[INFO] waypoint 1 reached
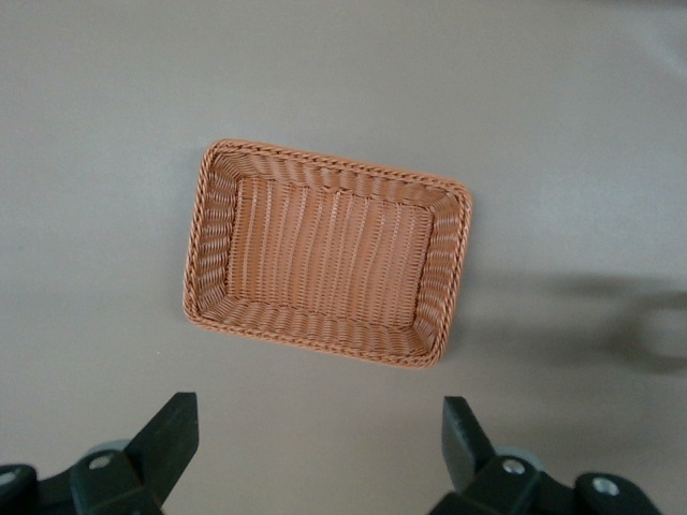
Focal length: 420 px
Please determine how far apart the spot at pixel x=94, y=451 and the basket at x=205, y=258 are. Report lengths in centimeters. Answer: about 46.1 cm
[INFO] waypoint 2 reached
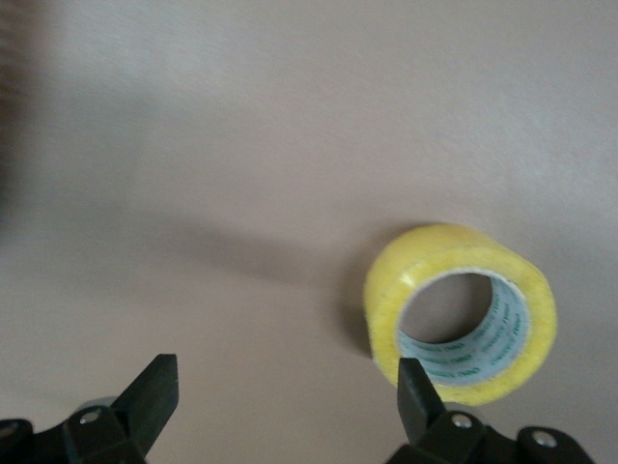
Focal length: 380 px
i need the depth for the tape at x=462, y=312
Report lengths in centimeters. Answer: about 26.5 cm
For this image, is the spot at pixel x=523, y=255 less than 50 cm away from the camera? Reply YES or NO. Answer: YES
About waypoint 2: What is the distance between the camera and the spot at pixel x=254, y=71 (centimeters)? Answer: about 23.3 cm
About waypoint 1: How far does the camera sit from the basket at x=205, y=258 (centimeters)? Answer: about 55.2 cm
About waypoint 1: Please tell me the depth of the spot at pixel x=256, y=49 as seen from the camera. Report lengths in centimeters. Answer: about 56.8 cm
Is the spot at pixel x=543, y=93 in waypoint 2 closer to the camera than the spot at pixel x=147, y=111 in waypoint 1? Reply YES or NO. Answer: YES
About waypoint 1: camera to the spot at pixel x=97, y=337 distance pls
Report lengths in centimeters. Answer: about 60.9 cm
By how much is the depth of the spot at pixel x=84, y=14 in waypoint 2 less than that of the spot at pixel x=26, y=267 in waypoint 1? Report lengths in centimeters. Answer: 37.4 cm
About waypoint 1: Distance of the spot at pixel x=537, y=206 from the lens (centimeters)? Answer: about 57.3 cm
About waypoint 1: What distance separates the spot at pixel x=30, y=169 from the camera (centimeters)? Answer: about 59.1 cm
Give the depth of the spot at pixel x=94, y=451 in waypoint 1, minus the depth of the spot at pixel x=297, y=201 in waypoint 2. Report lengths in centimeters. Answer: -14.2 cm
